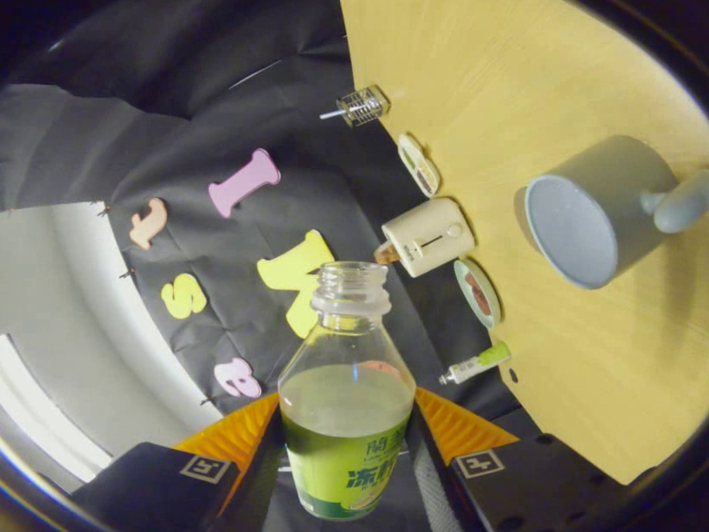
Input: Need depth of the small tube at column 477, row 363 from the camera. Measure in cm.
Output: Roughly 62.2 cm from the viewpoint.
Input: What's the depth to point column 459, row 448 in cm?
Output: I'd say 7.5 cm.
Input: Now determine: point column 357, row 393 or the cream toaster-like box at column 428, row 237, which is farther from the camera?
Output: The cream toaster-like box at column 428, row 237 is further.
